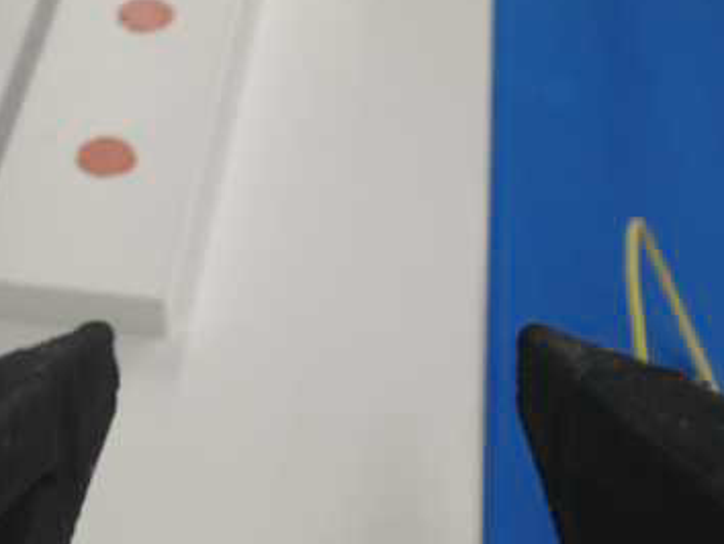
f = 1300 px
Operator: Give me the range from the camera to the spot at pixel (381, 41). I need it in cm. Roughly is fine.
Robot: 43 centimeters
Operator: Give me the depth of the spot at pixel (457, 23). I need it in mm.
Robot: 443 millimeters
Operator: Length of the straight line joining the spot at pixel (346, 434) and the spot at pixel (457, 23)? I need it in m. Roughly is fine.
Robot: 0.17 meters
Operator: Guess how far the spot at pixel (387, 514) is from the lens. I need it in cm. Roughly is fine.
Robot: 32 centimeters
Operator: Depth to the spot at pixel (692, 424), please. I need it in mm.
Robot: 109 millimeters
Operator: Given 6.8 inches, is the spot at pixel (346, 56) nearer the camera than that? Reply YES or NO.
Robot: NO
